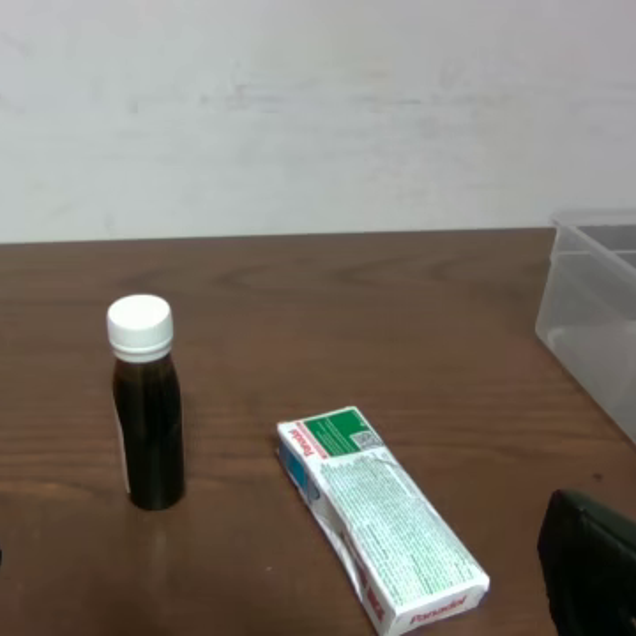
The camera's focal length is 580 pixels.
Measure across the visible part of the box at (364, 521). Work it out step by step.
Physical size: about 5.0 cm
Endpoints: (330, 541), (419, 491)
Apparent size = sqrt((419 - 330)^2 + (541 - 491)^2) = 102 px
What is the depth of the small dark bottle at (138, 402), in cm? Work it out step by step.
Physical size: about 3.0 cm
Endpoints: (116, 405), (179, 399)
Apparent size = sqrt((179 - 116)^2 + (405 - 399)^2) = 63 px
Distance from the camera = focal length * physical size / apparent size = 580 * 3.0 / 63 = 27.6 cm
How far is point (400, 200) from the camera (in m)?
0.618
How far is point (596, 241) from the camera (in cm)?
41.4
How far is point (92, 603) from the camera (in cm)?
26.0
